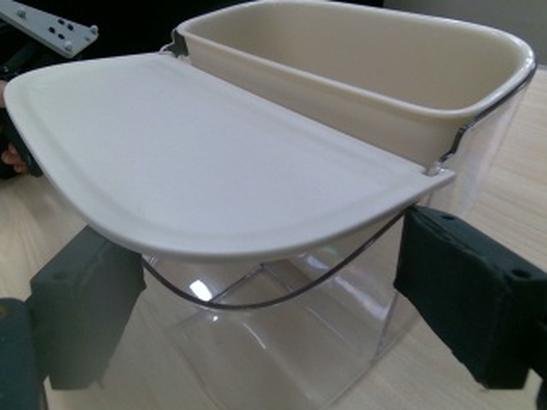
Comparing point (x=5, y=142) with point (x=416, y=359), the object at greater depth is point (x=5, y=142).
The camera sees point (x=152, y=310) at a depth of 224 mm.
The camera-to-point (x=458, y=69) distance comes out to 166 mm.
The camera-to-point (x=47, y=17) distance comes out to 261 mm.
